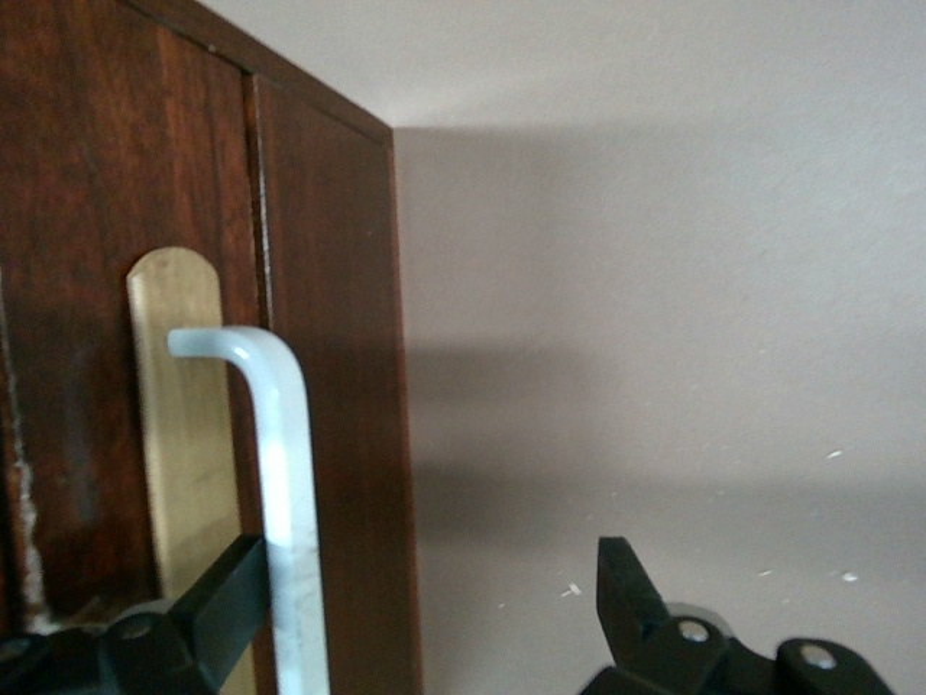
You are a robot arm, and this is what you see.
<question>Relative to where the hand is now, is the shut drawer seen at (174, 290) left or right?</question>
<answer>left</answer>
